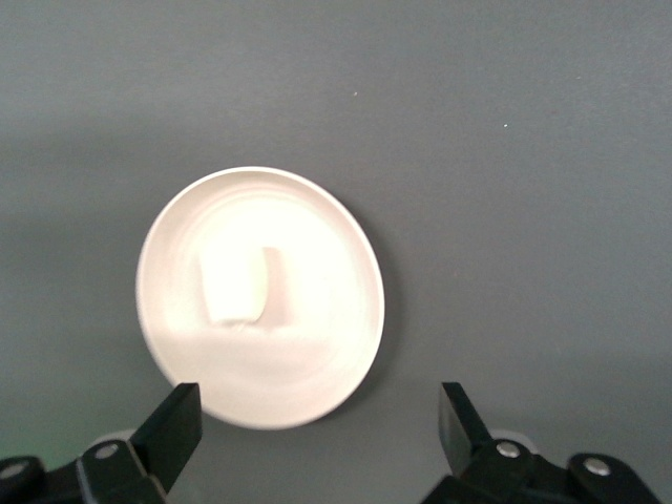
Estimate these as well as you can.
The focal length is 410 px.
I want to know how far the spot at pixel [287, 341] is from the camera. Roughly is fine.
about 311 mm
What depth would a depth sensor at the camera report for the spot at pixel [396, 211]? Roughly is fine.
about 294 mm
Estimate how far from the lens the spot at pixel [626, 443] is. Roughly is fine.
about 277 mm
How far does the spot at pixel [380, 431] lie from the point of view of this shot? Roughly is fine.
about 312 mm
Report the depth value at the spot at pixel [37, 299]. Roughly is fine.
about 365 mm
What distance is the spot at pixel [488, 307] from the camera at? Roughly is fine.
about 287 mm
